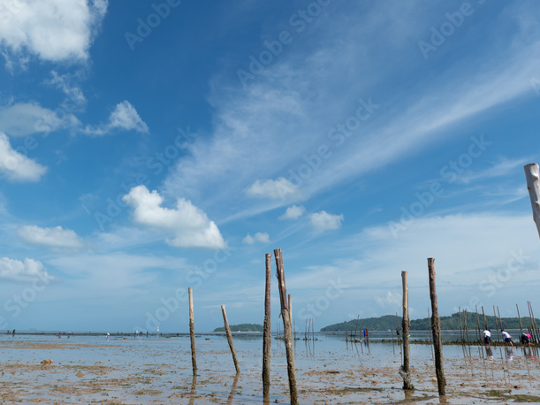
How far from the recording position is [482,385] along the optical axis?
21.7 m

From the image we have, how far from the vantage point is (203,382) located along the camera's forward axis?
22.7m

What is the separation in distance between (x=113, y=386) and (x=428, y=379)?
15527 mm

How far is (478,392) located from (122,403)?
46.3 ft

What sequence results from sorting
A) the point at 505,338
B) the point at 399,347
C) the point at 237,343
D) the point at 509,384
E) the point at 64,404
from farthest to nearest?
the point at 237,343
the point at 399,347
the point at 505,338
the point at 509,384
the point at 64,404

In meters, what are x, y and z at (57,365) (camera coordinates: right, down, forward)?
(-14.97, 11.39, 30.10)

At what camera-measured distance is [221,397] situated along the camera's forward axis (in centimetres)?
1795

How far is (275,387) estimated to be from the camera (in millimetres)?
20534

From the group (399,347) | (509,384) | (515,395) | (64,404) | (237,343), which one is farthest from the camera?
(237,343)

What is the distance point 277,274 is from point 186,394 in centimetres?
754

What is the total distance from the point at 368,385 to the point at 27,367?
21560 millimetres

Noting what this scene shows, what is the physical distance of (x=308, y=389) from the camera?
20.1m

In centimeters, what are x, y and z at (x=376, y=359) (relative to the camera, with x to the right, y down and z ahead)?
(872, 1325, 3937)

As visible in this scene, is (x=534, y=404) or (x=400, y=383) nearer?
(x=534, y=404)

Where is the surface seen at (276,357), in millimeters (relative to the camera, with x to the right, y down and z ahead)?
(318, 14501, 42518)

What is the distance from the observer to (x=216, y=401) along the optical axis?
17.1 meters

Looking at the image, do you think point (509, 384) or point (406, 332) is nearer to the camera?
point (406, 332)

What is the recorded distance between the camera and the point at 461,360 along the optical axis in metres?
37.8

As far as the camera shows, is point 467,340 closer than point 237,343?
Yes

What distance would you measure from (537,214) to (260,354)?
140ft

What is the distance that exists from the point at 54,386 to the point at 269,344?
10.5 meters

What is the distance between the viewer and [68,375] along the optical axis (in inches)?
959

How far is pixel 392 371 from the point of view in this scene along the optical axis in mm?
28740
